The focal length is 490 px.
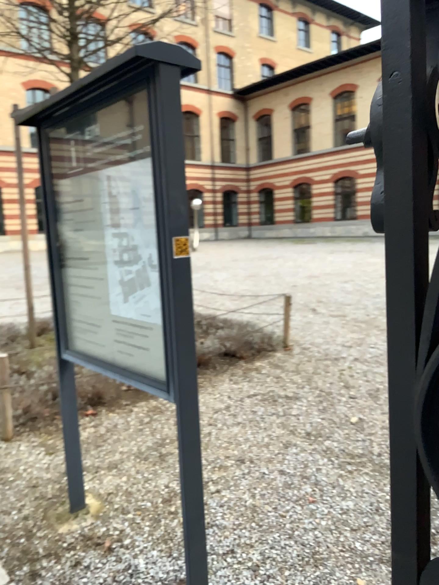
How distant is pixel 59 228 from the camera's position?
2.35 meters

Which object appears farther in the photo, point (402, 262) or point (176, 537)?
point (176, 537)

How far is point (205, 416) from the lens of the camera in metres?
3.67

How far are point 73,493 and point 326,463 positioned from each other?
4.65ft

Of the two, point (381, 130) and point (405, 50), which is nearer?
point (405, 50)

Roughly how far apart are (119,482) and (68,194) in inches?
63.4

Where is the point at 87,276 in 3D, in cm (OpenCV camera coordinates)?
(-58, -4, 216)

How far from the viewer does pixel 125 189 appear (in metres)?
1.84

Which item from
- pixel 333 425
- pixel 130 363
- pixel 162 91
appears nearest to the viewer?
pixel 162 91

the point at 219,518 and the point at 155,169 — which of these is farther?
the point at 219,518

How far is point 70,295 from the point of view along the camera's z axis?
231 cm

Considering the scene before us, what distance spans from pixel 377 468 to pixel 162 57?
2.41 m

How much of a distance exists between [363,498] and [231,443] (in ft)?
3.10

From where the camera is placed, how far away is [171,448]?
3107 millimetres

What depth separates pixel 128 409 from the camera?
3.76m

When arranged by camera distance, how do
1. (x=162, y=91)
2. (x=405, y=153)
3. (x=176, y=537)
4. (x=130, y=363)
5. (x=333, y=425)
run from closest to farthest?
(x=405, y=153) < (x=162, y=91) < (x=130, y=363) < (x=176, y=537) < (x=333, y=425)

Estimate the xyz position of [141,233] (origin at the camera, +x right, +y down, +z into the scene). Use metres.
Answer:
(-0.28, -0.19, 1.78)

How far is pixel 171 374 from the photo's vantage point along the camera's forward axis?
1.70m

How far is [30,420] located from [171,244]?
2.56m

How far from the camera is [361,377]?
423 centimetres

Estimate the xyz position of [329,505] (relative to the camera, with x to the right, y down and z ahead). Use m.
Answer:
(0.56, 1.10, 2.47)

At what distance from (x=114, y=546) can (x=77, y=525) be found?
269 millimetres

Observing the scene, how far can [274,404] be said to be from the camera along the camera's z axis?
3752 mm
